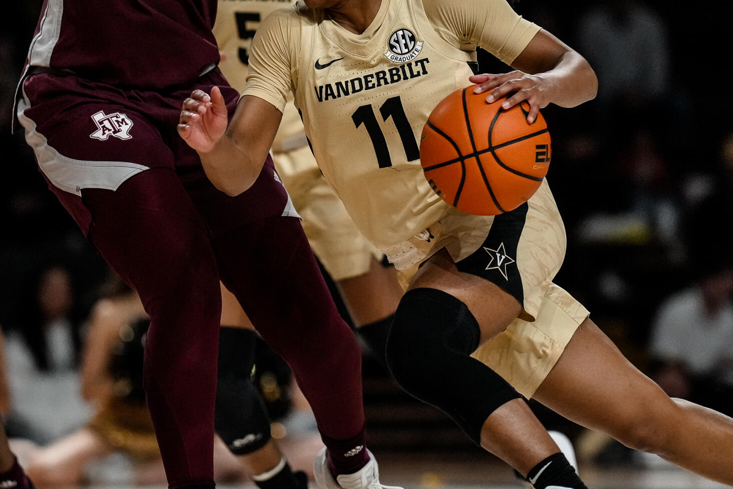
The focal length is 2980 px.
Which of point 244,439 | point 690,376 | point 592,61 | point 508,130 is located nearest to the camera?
point 508,130

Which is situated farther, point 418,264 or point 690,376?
point 690,376

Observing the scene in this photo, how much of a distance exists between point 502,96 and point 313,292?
94 centimetres

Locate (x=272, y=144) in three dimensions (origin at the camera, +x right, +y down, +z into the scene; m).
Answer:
(-0.24, -0.26, 7.72)

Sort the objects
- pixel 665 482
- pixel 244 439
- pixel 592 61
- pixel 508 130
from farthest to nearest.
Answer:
pixel 592 61 → pixel 665 482 → pixel 244 439 → pixel 508 130

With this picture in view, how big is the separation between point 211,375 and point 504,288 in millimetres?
708

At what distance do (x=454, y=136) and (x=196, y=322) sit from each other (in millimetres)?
776

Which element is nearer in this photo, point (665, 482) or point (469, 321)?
point (469, 321)

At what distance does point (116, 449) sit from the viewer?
16.7 metres

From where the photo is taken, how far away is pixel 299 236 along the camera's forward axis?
24.2ft

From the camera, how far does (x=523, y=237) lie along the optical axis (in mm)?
6992

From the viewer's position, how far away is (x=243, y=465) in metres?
9.23

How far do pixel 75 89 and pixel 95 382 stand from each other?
9324 mm

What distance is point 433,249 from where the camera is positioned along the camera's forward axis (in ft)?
23.5

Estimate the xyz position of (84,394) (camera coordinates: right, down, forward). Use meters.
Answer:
(-1.55, 0.82, 16.34)

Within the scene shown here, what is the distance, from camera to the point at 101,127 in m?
6.91

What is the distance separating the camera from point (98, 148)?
688cm

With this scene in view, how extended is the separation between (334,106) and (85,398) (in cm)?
953

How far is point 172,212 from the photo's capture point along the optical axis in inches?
272

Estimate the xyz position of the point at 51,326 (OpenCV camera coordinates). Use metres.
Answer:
(-1.91, 0.50, 18.08)

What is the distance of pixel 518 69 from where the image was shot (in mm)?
6993

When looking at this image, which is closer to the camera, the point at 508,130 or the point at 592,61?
the point at 508,130

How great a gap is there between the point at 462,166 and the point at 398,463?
42.6 feet
